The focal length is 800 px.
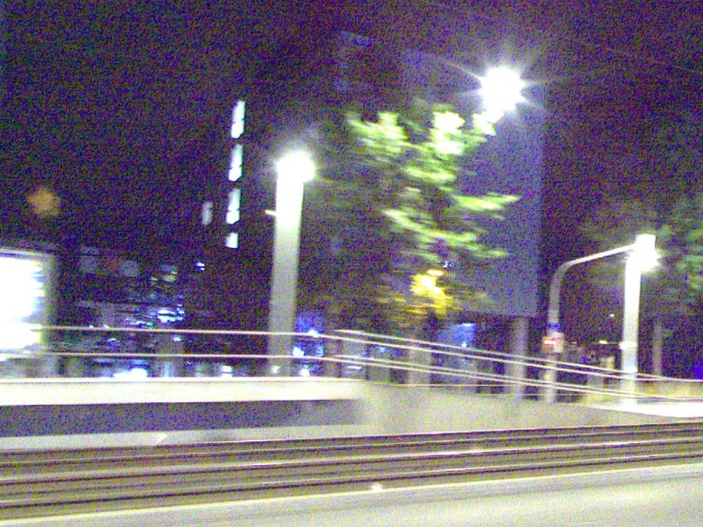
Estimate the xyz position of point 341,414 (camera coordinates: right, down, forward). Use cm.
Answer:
(-19, 285, 1566)

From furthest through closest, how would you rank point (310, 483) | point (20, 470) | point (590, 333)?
point (590, 333) → point (20, 470) → point (310, 483)

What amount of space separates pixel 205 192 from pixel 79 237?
61.2 feet

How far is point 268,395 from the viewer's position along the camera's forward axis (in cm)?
1504

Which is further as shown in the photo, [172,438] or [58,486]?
[172,438]

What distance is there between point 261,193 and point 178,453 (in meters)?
45.3

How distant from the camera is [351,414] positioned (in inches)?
619

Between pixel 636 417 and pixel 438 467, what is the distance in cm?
973

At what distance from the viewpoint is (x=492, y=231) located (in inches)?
1902

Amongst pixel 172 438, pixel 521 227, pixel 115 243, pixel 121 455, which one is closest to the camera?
pixel 121 455

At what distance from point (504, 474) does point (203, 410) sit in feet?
24.9

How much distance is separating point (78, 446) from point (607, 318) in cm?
6019

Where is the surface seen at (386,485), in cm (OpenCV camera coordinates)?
(34, 209, 768)

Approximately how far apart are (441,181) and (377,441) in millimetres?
21261

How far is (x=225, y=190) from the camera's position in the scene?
220 ft

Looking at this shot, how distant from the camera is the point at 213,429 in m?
14.6

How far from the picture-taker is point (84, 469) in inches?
352

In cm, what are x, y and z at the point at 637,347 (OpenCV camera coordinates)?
(2314, 650, 6268)

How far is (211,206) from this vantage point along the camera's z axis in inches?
2788

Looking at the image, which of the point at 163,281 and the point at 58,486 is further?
the point at 163,281

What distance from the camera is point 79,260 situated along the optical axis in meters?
53.9

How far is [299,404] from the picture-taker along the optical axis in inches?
603

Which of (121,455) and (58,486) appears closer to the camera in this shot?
(58,486)
